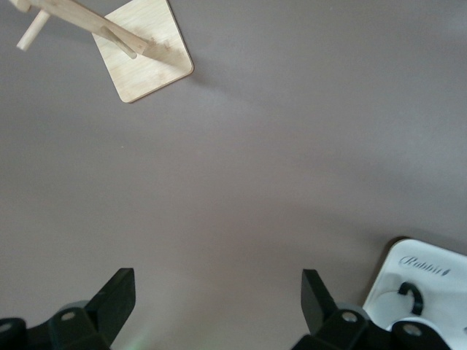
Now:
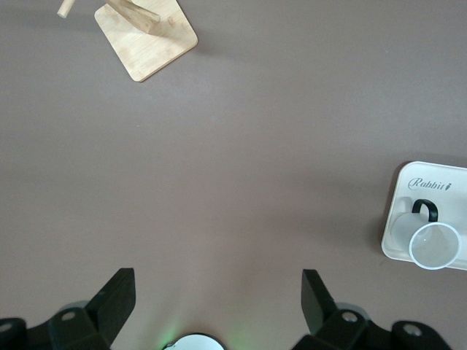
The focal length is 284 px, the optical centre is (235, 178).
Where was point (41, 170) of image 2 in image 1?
[23, 174]
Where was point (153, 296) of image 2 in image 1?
hidden
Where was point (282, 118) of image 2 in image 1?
[272, 166]
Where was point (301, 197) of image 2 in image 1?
[279, 251]
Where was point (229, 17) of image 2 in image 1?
[230, 49]
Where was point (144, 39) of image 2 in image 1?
[138, 59]
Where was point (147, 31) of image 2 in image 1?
[141, 52]
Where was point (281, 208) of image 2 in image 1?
[256, 258]
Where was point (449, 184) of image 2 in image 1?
[448, 270]
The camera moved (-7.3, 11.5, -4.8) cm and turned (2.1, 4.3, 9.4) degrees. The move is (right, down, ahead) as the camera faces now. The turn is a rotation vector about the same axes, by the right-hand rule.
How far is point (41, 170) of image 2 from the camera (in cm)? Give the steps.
Match in image 1: (23, 174)
Lens distortion: small
Without the rotation = (23, 174) rotated by (-2.1, -4.3, -9.4) degrees = (-9, 223)
Disparity in y = 223 - 170 = 53 px
Pixels from centre = 223 - 178 = 45 px
Depth = (focal length * move down - pixels from centre * move ahead) / disparity = (284 * 11.5 - 45 * (-4.8)) / 53 = (3266 - (-216)) / 53 = 3482 / 53 = 65.7 cm
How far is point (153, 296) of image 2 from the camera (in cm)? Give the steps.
Match in image 1: hidden, so can't triangulate
Estimated depth ≈ 68.5 cm
